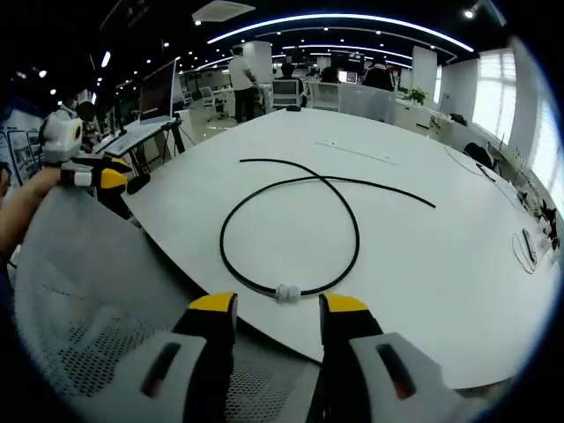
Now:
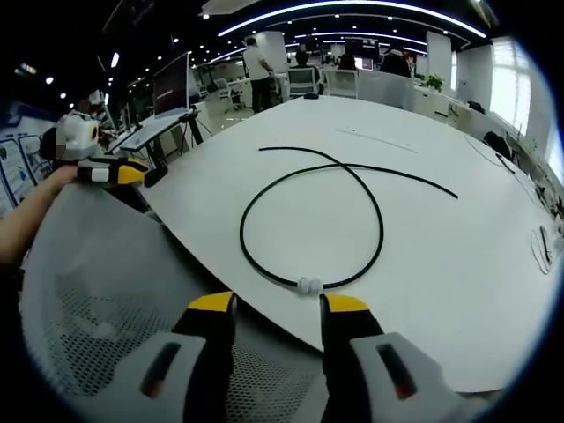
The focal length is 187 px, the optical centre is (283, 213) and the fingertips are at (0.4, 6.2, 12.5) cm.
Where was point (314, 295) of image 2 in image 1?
[293, 301]
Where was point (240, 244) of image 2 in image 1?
[220, 253]
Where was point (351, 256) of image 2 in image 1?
[326, 264]
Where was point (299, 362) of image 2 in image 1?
[279, 366]
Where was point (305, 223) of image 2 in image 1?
[283, 233]
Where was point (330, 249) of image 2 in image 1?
[307, 258]
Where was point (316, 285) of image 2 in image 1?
[294, 291]
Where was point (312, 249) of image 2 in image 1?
[290, 258]
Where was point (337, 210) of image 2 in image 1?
[315, 220]
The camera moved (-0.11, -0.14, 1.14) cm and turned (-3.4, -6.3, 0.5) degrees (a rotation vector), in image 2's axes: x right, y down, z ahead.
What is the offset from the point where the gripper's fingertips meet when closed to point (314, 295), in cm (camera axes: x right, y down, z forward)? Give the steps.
In image 1: (293, 301)
Lens distortion: small
Without the rotation = (293, 301) rotated by (3.4, 6.3, -0.5) degrees = (314, 289)
Shift in y = 289 - 295 = -6 px, too small to triangulate
Depth by eye ≈ 22.2 cm
Right of the camera ≈ 4.1 cm
Down from the camera ≈ 10.6 cm
Offset = (right, down, depth) - fingertips = (4.1, 10.6, 22.2) - (0.4, 6.2, 12.5) = (3.7, 4.4, 9.7) cm
If I closed now, would that point be between the fingertips? no
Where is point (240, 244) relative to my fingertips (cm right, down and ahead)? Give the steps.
In image 1: (220, 253)
Lens distortion: small
Without the rotation = (220, 253) rotated by (3.4, 6.3, -0.5) degrees = (243, 241)
Shift in x = 243 - 240 = 3 px, too small to triangulate
Depth by eye ≈ 29.7 cm
Right of the camera ≈ -7.0 cm
Down from the camera ≈ 5.0 cm
Offset = (right, down, depth) - fingertips = (-7.0, 5.0, 29.7) - (0.4, 6.2, 12.5) = (-7.4, -1.2, 17.2) cm
If I closed now, would that point be between the fingertips? no
